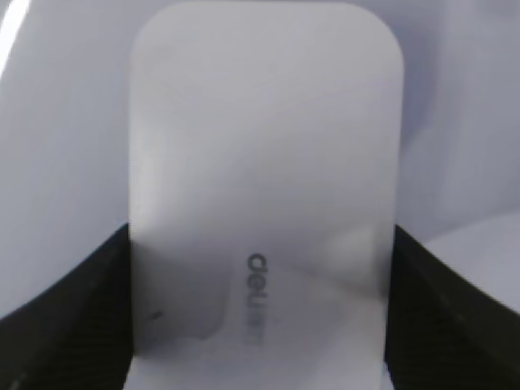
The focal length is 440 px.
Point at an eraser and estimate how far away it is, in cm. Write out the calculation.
Location: (264, 164)
Opposite edges: (130, 194), (394, 199)
Size in pixels = sqrt((394 - 130)^2 + (199 - 194)^2) = 264 px
True size: about 5.8 cm
Depth = focal length * true size / size in pixels = 440 * 5.8 / 264 = 9.7 cm
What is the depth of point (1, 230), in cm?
16.0
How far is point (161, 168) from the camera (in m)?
0.097
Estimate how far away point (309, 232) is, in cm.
9.8
